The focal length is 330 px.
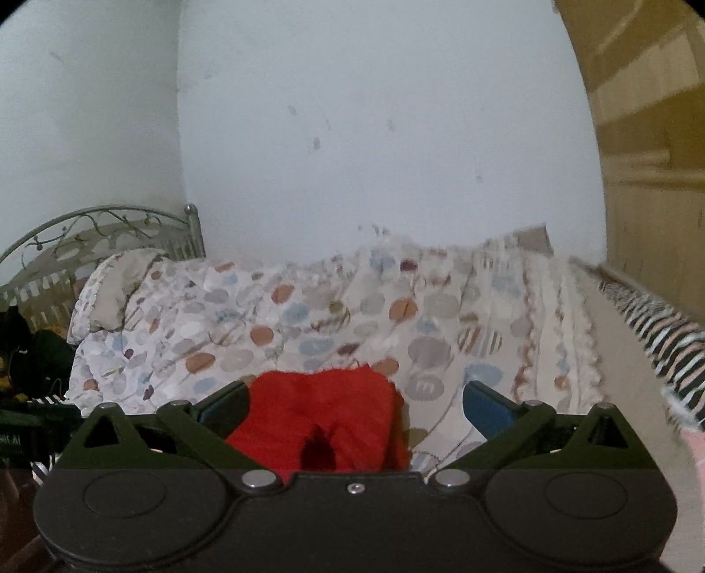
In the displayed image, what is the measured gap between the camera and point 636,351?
40.1 centimetres

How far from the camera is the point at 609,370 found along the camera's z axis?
0.37 metres

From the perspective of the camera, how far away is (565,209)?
1243mm

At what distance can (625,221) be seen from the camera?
964 millimetres

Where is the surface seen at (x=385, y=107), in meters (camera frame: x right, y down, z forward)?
(0.139, -0.947, 1.387)

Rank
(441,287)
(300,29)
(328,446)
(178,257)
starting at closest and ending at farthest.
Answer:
(328,446) → (441,287) → (300,29) → (178,257)

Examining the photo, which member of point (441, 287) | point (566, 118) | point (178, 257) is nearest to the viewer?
point (441, 287)

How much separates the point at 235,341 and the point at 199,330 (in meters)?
0.11

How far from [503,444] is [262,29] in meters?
2.25

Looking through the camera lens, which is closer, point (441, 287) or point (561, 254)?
point (441, 287)

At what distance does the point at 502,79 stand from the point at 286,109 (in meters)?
1.13

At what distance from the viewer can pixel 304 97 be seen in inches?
58.73

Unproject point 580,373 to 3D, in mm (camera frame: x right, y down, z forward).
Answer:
(314, 97, 378)

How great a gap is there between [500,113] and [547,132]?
0.772 ft

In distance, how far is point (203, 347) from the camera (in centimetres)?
65.3

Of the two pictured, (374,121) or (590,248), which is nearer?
(590,248)

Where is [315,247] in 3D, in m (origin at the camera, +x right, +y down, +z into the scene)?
(-0.222, -0.300, 1.737)

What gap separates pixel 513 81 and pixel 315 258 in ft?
4.49

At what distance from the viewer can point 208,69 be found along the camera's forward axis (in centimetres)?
160.1

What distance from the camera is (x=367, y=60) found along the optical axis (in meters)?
1.33

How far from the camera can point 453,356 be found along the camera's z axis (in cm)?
51.3

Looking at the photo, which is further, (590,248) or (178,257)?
(178,257)

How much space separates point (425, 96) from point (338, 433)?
153.5 centimetres
